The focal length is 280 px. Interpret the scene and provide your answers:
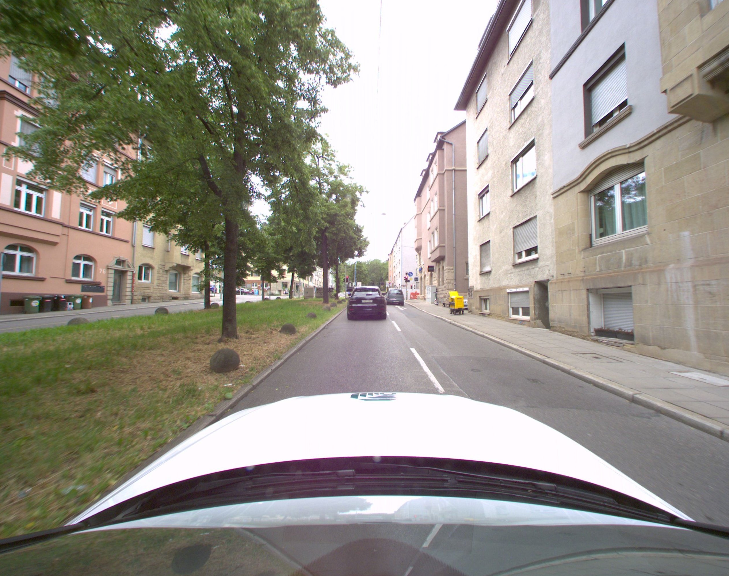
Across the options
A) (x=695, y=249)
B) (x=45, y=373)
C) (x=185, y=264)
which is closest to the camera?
(x=45, y=373)

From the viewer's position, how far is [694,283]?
538cm

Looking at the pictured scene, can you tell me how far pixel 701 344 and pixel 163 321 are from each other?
14012 millimetres

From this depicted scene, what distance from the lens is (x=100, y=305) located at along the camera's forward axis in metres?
19.3

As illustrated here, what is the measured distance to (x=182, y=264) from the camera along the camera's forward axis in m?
26.6

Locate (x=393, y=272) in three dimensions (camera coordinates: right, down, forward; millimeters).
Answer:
(8295, -4482, 79523)

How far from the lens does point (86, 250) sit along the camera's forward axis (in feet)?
60.7

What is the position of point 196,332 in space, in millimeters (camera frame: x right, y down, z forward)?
(-4518, 1177, 7626)

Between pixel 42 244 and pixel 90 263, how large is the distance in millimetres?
3052

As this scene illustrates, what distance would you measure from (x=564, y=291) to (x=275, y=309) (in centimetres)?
1263

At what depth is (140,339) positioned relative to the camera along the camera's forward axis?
6.48 m

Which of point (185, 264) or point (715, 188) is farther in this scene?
point (185, 264)

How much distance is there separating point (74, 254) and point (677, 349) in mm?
27607

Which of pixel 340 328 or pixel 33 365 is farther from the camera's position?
pixel 340 328

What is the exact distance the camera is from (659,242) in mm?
6152

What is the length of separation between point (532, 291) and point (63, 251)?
25605 millimetres

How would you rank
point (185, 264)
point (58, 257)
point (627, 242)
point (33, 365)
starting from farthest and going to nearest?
point (185, 264), point (58, 257), point (627, 242), point (33, 365)

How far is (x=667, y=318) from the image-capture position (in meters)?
5.89

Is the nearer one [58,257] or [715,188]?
[715,188]

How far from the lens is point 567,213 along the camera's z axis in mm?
9047

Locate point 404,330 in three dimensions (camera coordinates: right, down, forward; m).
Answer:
(1.46, 1.51, 10.19)

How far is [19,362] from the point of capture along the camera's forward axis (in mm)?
4234

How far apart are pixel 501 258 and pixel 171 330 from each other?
13728 mm
